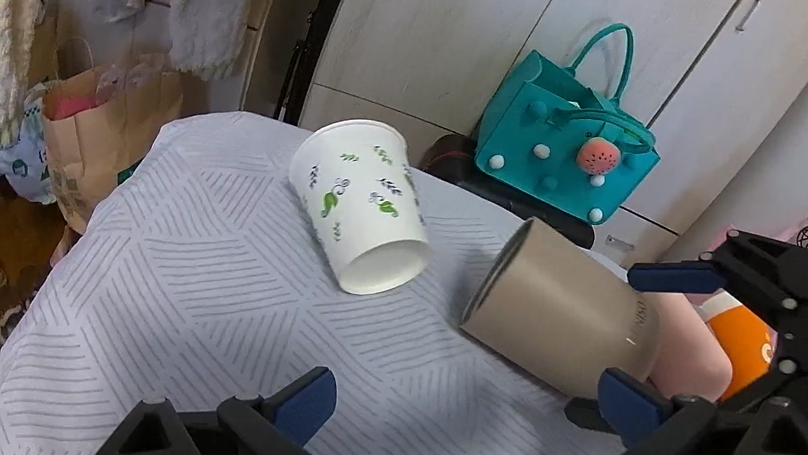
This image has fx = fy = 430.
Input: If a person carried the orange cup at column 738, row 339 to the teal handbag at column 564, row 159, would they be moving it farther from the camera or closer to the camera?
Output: Farther.
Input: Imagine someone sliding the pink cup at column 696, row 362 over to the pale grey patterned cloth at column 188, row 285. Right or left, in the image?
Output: Left.
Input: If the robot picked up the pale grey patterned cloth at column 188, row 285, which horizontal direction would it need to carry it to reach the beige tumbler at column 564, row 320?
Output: Right.
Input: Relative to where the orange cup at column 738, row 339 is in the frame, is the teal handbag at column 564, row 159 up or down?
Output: Up.
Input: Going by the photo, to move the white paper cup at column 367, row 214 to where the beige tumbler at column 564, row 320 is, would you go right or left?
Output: Right.
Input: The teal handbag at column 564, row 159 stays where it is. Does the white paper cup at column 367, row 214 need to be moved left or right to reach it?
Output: Right.
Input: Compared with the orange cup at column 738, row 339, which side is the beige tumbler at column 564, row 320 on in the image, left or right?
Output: Left.
